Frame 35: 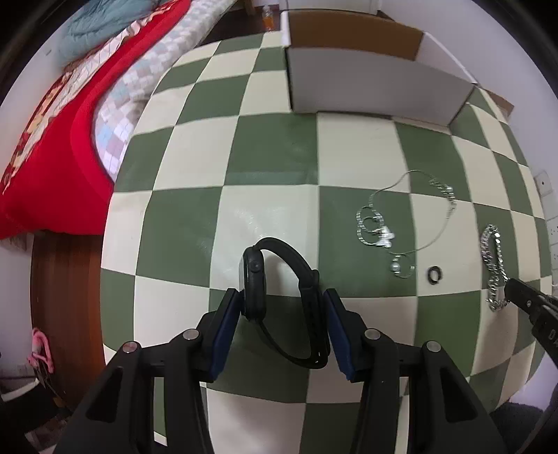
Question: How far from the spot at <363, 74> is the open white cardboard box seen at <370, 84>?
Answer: approx. 1.2 centimetres

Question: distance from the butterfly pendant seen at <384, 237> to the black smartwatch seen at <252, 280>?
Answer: approx. 9.8 centimetres

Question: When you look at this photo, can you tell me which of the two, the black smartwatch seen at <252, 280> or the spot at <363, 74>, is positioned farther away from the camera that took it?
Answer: the spot at <363, 74>

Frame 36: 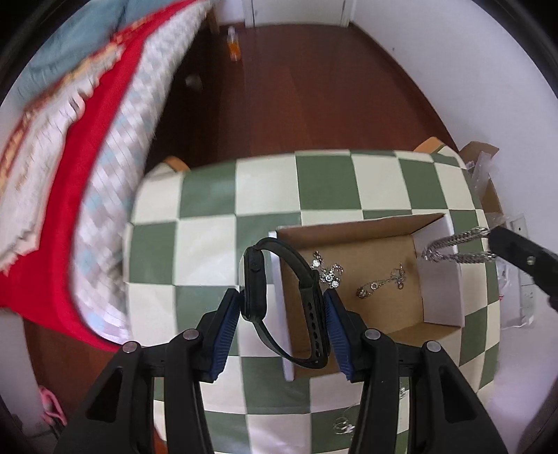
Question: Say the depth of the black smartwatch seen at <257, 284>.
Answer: approx. 10.2 centimetres

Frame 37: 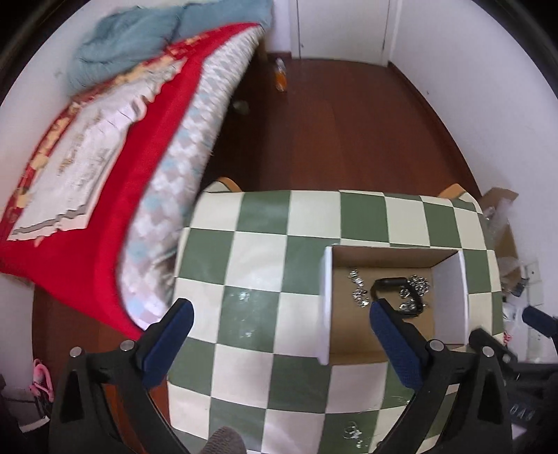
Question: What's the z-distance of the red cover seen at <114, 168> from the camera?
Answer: approx. 31.6 centimetres

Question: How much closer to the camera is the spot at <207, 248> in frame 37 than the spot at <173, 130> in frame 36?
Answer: 51.8 centimetres

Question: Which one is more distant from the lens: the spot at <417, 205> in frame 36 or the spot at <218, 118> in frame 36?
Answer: the spot at <218, 118> in frame 36

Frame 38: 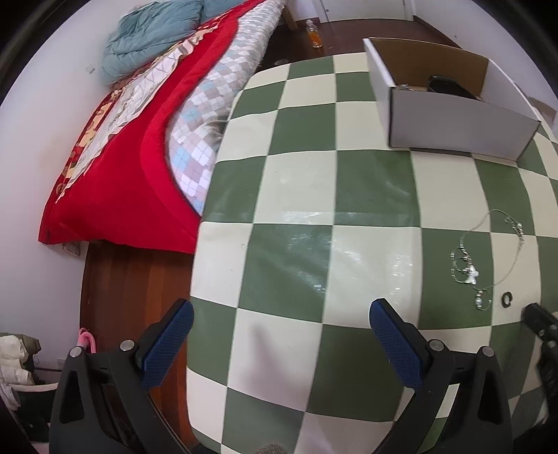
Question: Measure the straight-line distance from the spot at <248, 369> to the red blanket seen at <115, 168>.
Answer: approx. 39.6 centimetres

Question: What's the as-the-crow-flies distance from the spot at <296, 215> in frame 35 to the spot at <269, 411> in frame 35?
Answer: approx. 14.7 centimetres

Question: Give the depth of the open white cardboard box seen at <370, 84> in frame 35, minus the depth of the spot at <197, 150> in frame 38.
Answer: -14.1 centimetres

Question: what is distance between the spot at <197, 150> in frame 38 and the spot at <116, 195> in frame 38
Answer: approx. 22.3 centimetres

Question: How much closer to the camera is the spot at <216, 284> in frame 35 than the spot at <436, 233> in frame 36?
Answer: 4.5 centimetres

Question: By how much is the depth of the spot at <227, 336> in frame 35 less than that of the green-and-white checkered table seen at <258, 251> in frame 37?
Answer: 20.6 centimetres

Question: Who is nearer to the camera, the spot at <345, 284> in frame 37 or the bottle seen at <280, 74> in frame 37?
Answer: the spot at <345, 284> in frame 37

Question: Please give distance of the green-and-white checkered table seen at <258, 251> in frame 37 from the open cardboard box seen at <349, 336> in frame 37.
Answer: approx. 16.4 centimetres

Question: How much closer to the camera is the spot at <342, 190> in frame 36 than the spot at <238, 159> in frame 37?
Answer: 69.3 centimetres

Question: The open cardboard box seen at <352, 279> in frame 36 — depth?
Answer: approx. 22.3 centimetres

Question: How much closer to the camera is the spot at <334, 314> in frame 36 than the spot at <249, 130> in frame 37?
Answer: 93.1 centimetres

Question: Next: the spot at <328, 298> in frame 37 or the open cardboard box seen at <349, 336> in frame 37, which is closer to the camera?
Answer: the spot at <328, 298> in frame 37

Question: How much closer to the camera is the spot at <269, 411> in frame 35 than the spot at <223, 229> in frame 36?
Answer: 12.2 centimetres

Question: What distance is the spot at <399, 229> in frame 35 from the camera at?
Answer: approx. 14.0 centimetres

